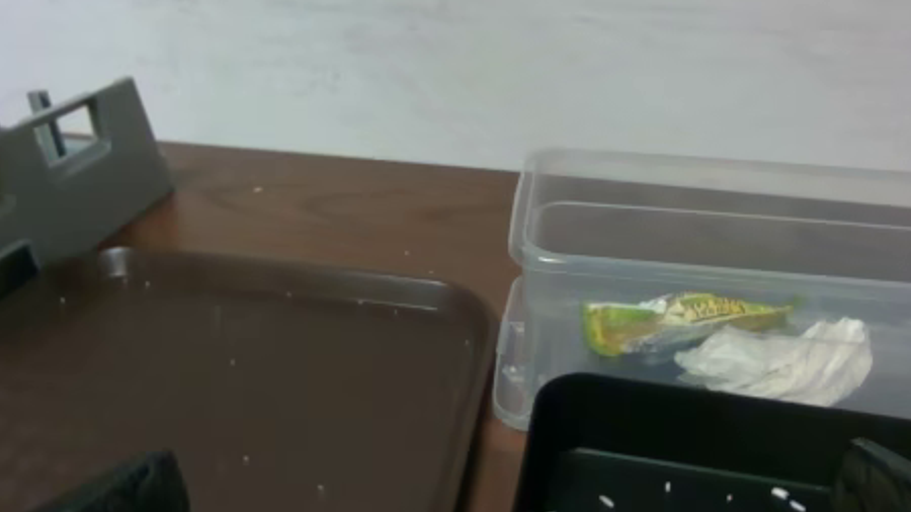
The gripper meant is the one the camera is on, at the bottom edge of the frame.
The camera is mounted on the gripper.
**Question:** Side offset from my fingertips to the black tray @ x=626, y=436? Answer in cm.
**Answer:** right by 6.2 centimeters

**Question:** Does the TCP fall short of the black tray @ x=626, y=436 after 30 centimeters along its heading? Write 1 for yes and 0 for no.
**Answer:** 0

**Question:** how far left or right do the fingers have to go to be in line with the dark brown serving tray @ x=296, y=373
Answer in cm.
**Answer:** left by 11.2 centimeters

**Question:** How much does the wrist need to advance for the fingertips to be even with the dark brown serving tray @ x=296, y=373? Answer in cm.
**Answer:** 23.2 centimeters

